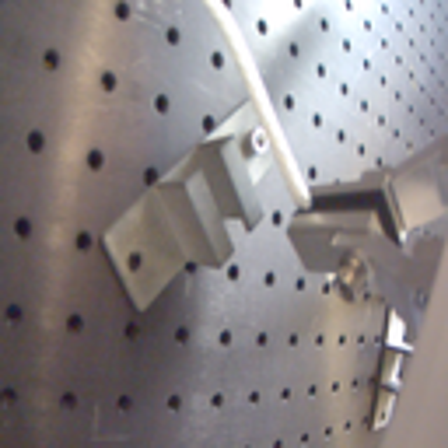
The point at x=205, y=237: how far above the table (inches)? approximately 1.1 inches
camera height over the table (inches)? approximately 5.7 inches
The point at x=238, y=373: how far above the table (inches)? approximately 0.0 inches
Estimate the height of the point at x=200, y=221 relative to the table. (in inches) approximately 1.1 inches
